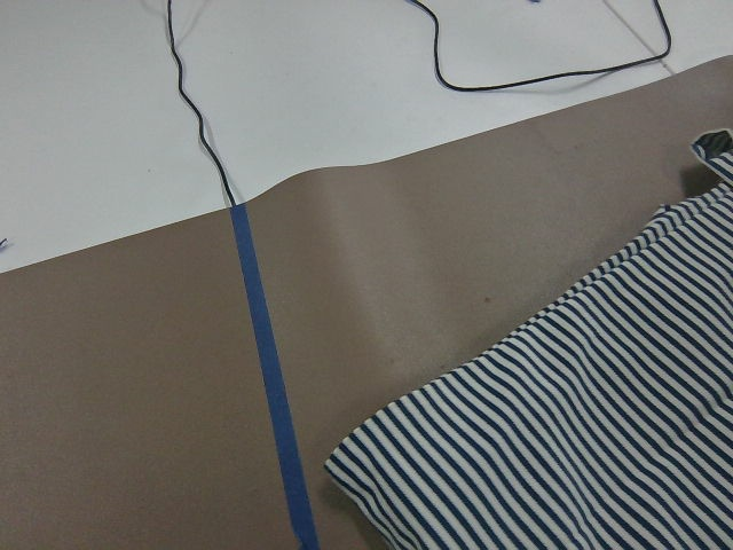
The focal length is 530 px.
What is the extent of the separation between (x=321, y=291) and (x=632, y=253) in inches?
6.55

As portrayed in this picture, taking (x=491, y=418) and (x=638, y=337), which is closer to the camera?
(x=491, y=418)

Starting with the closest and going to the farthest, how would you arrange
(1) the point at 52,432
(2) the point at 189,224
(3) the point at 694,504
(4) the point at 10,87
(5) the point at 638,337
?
1. (3) the point at 694,504
2. (5) the point at 638,337
3. (1) the point at 52,432
4. (2) the point at 189,224
5. (4) the point at 10,87

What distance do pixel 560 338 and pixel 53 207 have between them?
0.47m

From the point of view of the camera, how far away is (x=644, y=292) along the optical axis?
258 mm

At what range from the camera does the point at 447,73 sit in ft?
1.77

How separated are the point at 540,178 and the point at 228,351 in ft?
0.69

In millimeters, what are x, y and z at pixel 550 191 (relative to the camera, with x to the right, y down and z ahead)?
(110, -52, 319)

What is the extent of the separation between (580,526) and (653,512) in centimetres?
3.2

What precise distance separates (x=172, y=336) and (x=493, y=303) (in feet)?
0.58

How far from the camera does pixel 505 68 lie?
0.54m

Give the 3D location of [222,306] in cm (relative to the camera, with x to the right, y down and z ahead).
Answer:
(-8.2, 1.6, 30.1)

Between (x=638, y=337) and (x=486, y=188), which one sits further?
(x=486, y=188)

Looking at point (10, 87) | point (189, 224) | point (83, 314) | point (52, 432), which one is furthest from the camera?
point (10, 87)

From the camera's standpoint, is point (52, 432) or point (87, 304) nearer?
point (52, 432)

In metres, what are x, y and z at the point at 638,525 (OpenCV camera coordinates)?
(0.109, 0.099, 0.212)

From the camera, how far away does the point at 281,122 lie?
0.53 meters

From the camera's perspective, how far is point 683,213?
0.938 feet

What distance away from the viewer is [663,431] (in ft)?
0.76

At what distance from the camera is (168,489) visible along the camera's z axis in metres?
0.25

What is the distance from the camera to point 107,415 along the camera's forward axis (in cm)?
27.5

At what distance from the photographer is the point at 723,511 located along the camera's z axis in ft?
0.70

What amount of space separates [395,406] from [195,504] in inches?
4.16
